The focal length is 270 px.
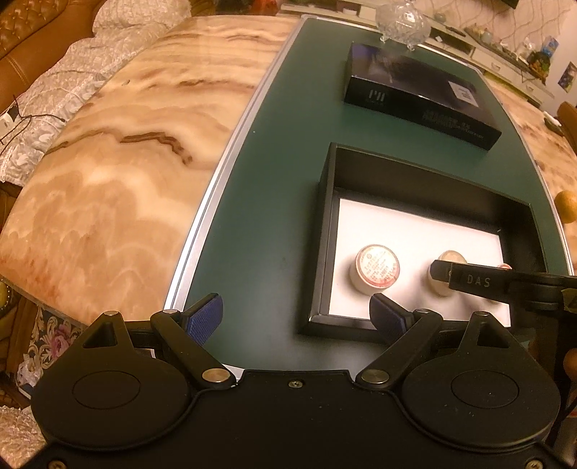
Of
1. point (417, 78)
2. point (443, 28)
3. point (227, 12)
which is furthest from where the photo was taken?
point (227, 12)

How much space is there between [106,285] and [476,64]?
2.369m

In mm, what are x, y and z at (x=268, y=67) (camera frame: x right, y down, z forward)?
(-44, -279, 395)

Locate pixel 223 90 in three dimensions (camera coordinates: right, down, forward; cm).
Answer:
(-11.4, -22.6, 37.7)

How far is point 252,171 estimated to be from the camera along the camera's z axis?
0.282 metres

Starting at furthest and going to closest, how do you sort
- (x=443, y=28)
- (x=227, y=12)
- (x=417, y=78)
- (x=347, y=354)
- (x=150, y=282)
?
(x=227, y=12)
(x=443, y=28)
(x=417, y=78)
(x=150, y=282)
(x=347, y=354)

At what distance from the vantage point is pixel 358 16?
53.77 inches

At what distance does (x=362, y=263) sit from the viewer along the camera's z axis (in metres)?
0.214

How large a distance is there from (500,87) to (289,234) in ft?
2.987

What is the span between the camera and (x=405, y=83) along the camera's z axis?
0.337 meters

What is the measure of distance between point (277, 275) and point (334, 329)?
77mm

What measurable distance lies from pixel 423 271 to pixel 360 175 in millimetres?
114

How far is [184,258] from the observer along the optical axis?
0.735 ft

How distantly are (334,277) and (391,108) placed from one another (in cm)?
27.6

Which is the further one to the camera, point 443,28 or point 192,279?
point 443,28

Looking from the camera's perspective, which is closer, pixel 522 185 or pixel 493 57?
pixel 522 185

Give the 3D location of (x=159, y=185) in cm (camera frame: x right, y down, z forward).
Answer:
(-15.4, -5.4, 27.7)

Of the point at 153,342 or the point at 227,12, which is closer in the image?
the point at 153,342

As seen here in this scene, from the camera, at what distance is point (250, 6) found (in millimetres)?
1416

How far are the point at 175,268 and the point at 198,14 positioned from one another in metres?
1.477

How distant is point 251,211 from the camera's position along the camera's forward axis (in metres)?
0.258

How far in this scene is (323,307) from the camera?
21.9cm

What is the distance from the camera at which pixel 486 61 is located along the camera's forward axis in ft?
4.390
